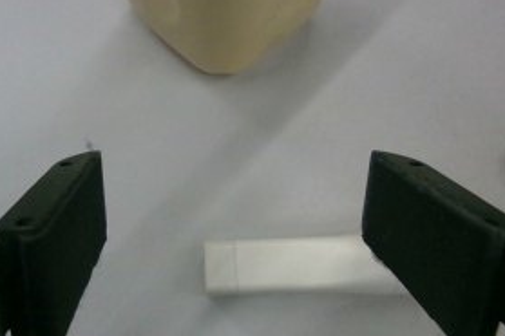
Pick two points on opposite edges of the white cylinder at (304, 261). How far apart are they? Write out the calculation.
Actual span: about 1.8 cm
Edge pixels: (304, 239), (305, 290)
Span in the image = sqrt((305 - 304)^2 + (290 - 239)^2) = 51 px
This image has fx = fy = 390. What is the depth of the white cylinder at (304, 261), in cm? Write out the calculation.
Depth = focal length * actual span / span in the image = 390 * 1.8 / 51 = 13.8 cm
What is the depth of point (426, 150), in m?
0.187
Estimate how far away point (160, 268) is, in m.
0.166
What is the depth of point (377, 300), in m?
0.160
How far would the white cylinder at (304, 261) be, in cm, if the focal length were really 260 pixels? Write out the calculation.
Depth = focal length * actual span / span in the image = 260 * 1.8 / 51 = 9.2 cm
